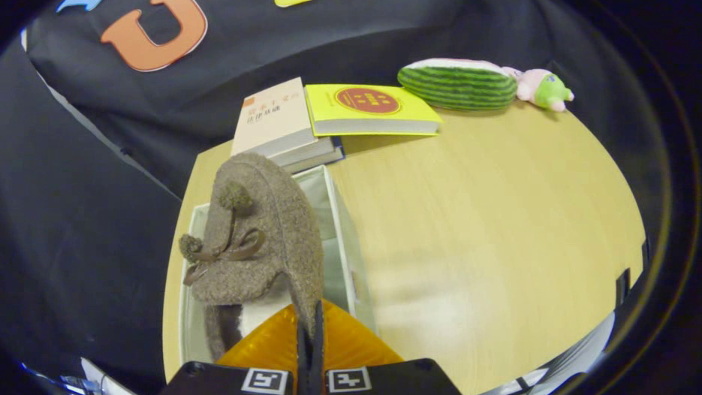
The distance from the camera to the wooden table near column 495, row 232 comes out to 33.2 centimetres.
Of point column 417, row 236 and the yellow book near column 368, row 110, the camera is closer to point column 417, row 236.
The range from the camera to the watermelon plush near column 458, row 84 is 43.8 centimetres.
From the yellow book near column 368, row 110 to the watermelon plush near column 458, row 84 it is 22.9 centimetres.
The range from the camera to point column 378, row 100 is 48.8 centimetres.
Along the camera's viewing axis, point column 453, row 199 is 38.9 centimetres out.
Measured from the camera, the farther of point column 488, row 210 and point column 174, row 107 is point column 174, row 107.
